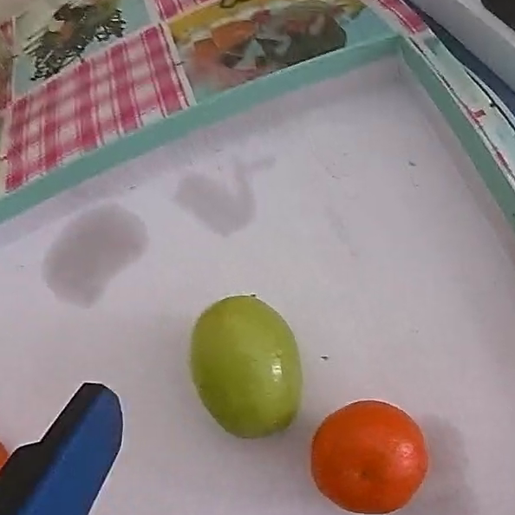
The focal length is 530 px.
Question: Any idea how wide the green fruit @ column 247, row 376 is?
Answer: It's about 3.8 centimetres across.

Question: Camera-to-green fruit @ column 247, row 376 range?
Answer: Looks like 16.8 centimetres.

